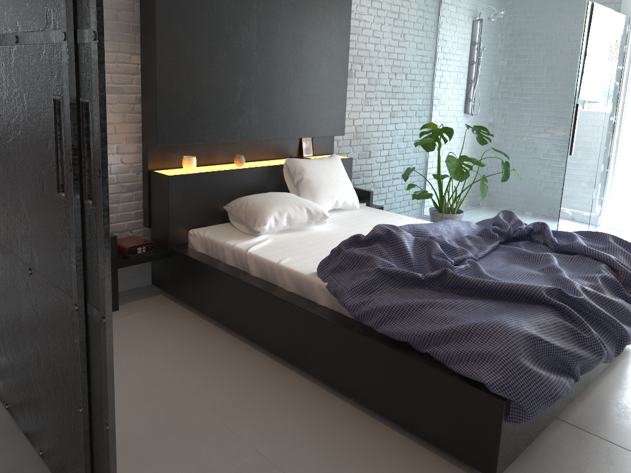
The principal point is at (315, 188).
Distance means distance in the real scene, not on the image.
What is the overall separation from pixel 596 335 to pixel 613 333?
17 centimetres

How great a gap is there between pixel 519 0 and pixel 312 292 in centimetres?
361

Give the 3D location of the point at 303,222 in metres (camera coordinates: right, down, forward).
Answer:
(-0.07, 0.21, 3.36)

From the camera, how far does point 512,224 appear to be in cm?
304

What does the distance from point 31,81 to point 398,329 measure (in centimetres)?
156

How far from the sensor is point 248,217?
3.28m

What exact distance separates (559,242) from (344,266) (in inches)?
47.3

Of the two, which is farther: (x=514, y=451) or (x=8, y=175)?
(x=514, y=451)

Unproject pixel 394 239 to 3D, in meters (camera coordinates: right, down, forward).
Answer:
(0.37, 0.25, 2.58)

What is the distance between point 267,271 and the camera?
280 centimetres

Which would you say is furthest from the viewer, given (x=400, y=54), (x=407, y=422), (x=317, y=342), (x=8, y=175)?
(x=400, y=54)

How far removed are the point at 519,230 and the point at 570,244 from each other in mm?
334

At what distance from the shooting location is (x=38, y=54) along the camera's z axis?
5.04ft

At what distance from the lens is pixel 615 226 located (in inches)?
220

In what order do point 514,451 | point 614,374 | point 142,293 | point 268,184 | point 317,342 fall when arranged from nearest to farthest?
point 514,451
point 317,342
point 614,374
point 142,293
point 268,184

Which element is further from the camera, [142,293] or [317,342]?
[142,293]

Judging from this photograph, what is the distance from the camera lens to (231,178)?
353 centimetres

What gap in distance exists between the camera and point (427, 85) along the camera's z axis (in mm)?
5475

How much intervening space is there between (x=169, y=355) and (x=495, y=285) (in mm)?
1581

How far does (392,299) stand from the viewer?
230cm

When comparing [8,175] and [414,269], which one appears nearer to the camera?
[8,175]

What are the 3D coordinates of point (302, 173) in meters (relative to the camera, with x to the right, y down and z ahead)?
(-0.09, -0.10, 3.75)

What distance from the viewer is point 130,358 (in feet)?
8.64
